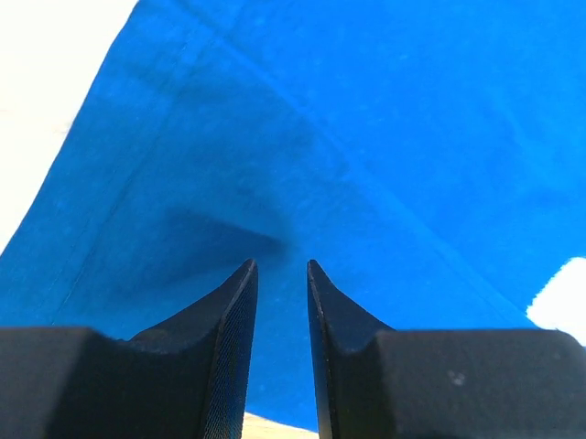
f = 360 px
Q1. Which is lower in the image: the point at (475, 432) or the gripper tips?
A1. the point at (475, 432)

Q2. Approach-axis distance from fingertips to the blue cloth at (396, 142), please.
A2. around 0.056 meters

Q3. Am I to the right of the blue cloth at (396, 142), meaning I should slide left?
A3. no

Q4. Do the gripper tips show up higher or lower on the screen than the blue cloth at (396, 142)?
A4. lower

